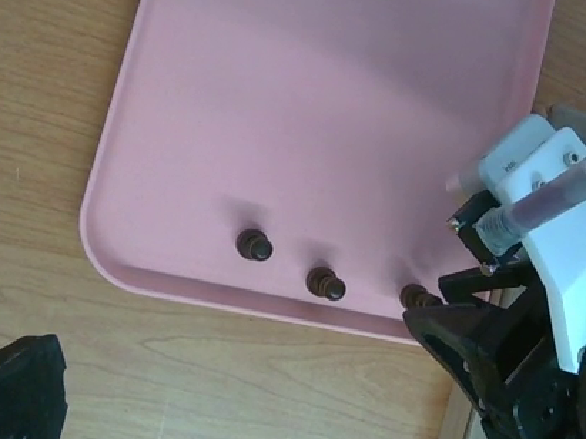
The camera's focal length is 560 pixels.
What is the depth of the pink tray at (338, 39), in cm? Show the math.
True size ~ 22.1 cm
Edge pixels: (139, 7), (526, 112)
Size in the image = sqrt((526 - 139)**2 + (112 - 7)**2) = 401 px
Depth = focal length * true size / size in the image = 560 * 22.1 / 401 = 30.9 cm
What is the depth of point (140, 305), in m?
0.269
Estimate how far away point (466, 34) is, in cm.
32.3
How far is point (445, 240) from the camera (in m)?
0.318
